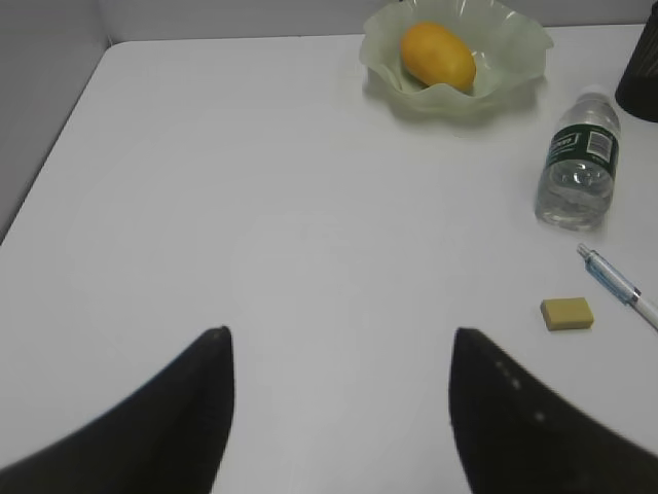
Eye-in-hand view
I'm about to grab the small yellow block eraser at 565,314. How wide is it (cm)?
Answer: 2.3 cm
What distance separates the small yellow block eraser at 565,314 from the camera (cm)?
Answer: 38.2 cm
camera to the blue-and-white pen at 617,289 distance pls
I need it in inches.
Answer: 15.9 in
